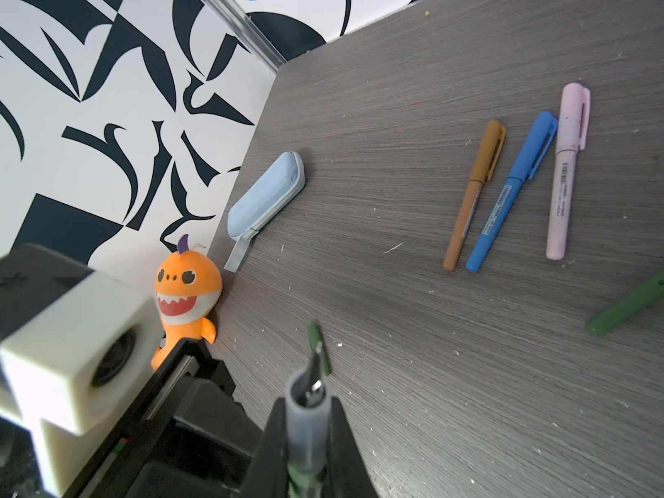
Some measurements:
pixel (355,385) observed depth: 29.4 centimetres
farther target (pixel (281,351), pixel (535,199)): Pixel (281,351)
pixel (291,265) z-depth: 41.8 centimetres
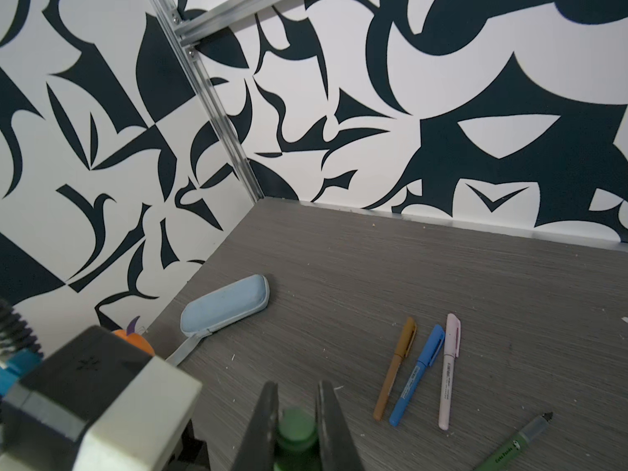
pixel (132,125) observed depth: 56.1 centimetres
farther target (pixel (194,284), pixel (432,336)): Pixel (194,284)
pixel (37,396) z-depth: 7.0 centimetres
